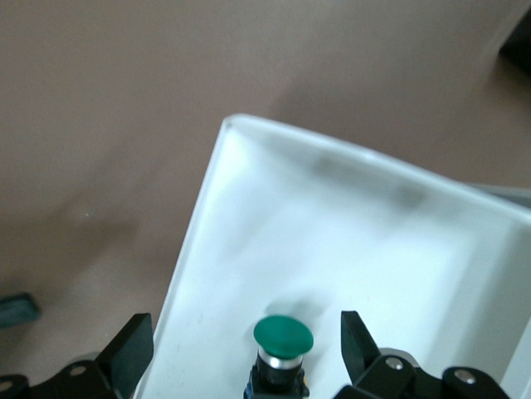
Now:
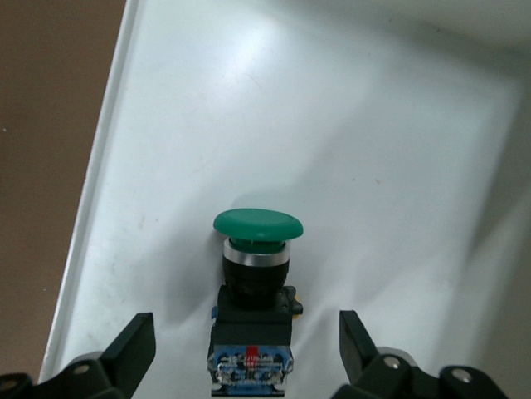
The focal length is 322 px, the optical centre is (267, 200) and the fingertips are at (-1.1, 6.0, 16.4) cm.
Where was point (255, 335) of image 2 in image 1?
out of view
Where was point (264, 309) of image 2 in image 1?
[283, 392]
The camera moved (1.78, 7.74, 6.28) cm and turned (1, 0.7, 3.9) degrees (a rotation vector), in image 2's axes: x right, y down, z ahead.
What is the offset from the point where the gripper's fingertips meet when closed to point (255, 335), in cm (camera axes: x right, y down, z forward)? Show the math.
Match in image 1: out of view, so can't triangulate
Estimated depth ≈ 15.3 cm
Right of the camera = (x - centre x) · depth / focal length = (255 - 267) · 15.3 / 322 = -0.6 cm
Down from the camera = (y - centre y) · depth / focal length = (335 - 200) · 15.3 / 322 = 6.4 cm
Offset = (right, down, depth) - fingertips = (-0.6, 6.4, 15.3) - (-1.1, 6.0, 16.4) = (0.5, 0.4, -1.1) cm
If I closed now, would that point be between the fingertips? yes
